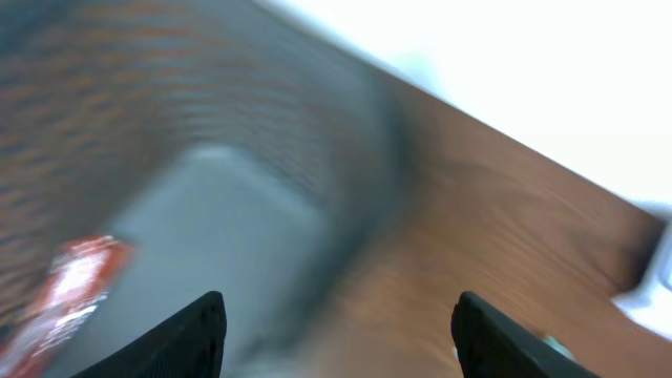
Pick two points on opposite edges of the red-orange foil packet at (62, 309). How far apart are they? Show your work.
Real span ≈ 5.4 cm
Opposite edges: (39, 294), (82, 322)
Span in pixels = sqrt((82 - 39)^2 + (322 - 294)^2) = 51 px
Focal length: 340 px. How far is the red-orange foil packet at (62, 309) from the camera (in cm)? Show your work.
Distance from the camera = focal length * real span / span in pixels = 340 * 5.4 / 51 = 36.0 cm
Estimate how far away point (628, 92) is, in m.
0.381
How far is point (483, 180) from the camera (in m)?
0.504
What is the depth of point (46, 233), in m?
0.340
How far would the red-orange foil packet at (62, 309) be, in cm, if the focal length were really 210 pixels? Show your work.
Distance from the camera = focal length * real span / span in pixels = 210 * 5.4 / 51 = 22.2 cm
